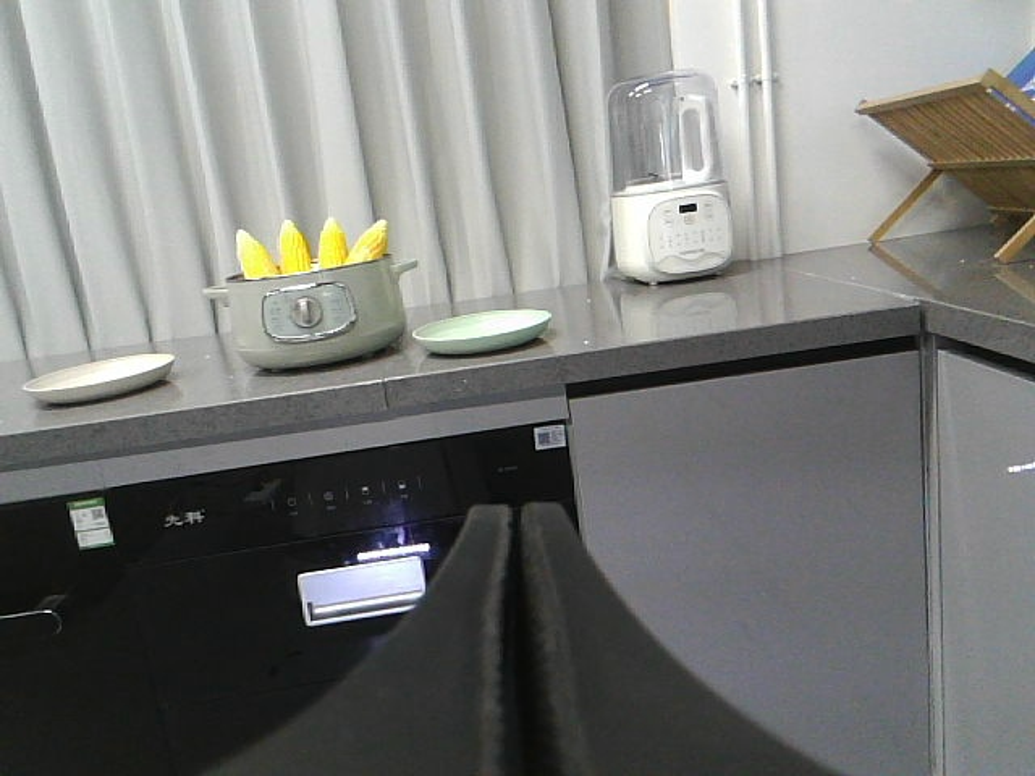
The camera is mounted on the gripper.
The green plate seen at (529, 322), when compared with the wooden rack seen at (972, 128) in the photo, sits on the left.
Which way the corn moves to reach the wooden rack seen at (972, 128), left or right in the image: right.
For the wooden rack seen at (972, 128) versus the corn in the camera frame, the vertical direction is up.
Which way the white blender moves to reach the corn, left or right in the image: left.
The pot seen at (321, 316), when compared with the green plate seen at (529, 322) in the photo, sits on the left.
